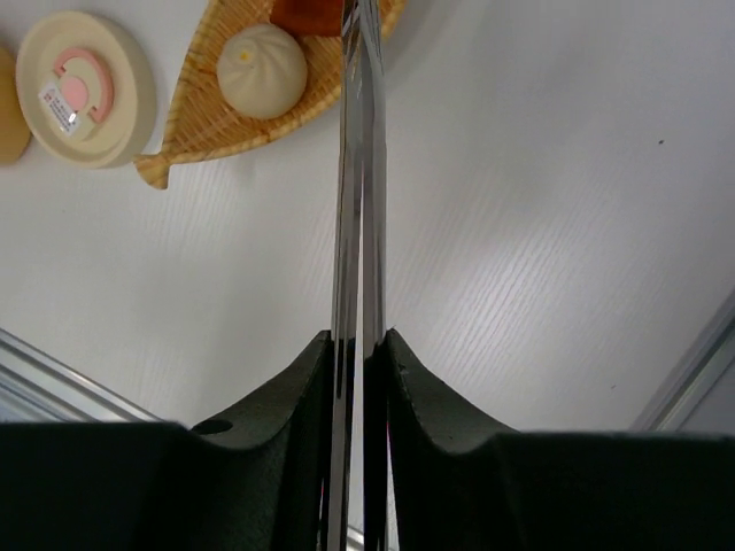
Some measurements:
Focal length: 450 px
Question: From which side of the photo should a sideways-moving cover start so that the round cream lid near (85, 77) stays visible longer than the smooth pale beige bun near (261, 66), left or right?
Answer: Right

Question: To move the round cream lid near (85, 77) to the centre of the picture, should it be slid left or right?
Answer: Right

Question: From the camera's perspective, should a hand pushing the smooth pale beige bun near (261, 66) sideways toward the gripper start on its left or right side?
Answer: Left

